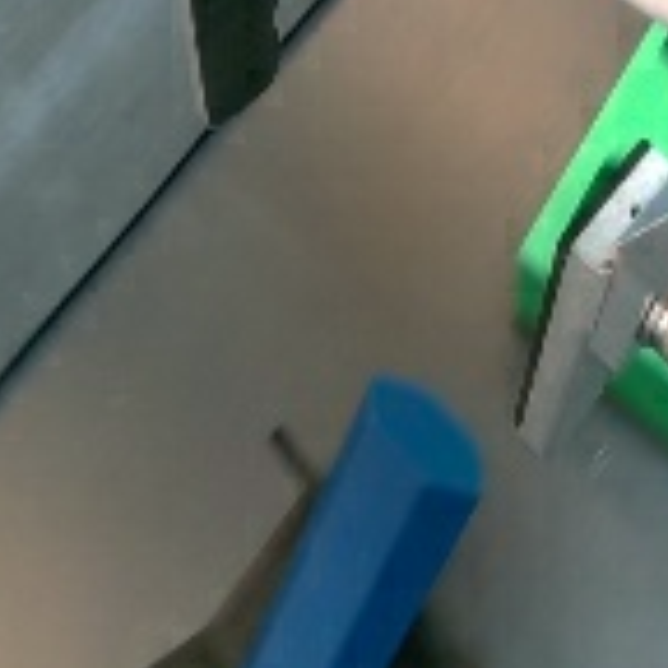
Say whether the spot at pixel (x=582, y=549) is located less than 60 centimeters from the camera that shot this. Yep
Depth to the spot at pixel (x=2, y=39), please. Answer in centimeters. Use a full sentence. The camera sees the spot at pixel (x=2, y=39) at a depth of 40.1 centimeters.
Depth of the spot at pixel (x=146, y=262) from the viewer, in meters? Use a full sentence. In this image, the depth of the spot at pixel (x=146, y=262) is roughly 0.431 meters.
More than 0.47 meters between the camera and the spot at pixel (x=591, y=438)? Nope
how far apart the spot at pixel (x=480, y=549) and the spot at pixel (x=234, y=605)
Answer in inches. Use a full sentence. The straight-line distance between the spot at pixel (x=480, y=549) and the spot at pixel (x=234, y=605) is 4.8 inches.
